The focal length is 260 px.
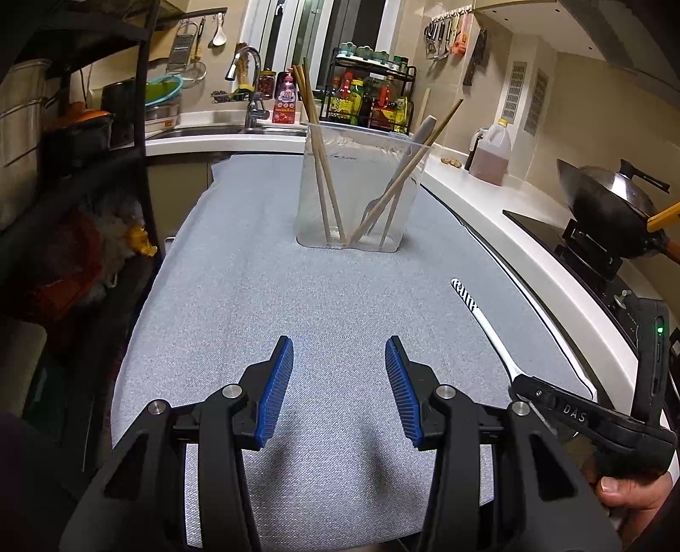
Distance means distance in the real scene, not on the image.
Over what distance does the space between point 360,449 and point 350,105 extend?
121.5cm

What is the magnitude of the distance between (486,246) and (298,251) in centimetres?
33.8

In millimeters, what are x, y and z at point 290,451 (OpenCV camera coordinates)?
(-32, 114, 140)

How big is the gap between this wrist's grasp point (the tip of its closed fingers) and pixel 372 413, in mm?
83

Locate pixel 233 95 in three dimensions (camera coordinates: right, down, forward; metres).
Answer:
(-0.451, -0.757, 0.835)

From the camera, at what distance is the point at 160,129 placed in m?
0.81

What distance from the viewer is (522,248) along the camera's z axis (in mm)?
343

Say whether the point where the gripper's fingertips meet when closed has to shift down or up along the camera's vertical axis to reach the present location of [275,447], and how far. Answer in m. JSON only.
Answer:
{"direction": "down", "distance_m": 0.077}

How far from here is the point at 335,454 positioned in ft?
0.47

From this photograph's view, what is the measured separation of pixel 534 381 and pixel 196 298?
0.33 meters

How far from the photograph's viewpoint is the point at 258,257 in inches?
11.72

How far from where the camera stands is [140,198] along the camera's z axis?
626 millimetres

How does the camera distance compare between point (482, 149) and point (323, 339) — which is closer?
point (323, 339)

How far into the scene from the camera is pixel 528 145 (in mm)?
742

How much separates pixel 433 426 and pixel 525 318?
1.040 feet

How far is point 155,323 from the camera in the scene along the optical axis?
192 millimetres

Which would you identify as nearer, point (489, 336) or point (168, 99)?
point (489, 336)

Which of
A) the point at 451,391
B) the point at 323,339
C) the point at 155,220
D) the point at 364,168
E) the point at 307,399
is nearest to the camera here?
the point at 451,391

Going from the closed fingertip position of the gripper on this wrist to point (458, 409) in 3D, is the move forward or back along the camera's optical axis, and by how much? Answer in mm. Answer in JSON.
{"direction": "back", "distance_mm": 63}

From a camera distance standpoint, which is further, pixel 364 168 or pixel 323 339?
pixel 364 168

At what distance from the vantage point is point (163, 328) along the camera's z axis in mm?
191

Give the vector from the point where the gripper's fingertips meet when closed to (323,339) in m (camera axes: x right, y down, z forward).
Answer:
(-0.014, 0.021, 0.091)

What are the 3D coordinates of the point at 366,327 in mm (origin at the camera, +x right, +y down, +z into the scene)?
(25, 48, 241)

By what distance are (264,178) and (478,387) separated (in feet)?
1.75

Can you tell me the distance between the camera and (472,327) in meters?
0.26

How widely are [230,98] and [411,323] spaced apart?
3.727 ft

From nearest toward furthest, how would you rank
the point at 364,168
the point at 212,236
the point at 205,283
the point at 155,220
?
the point at 205,283 < the point at 364,168 < the point at 212,236 < the point at 155,220
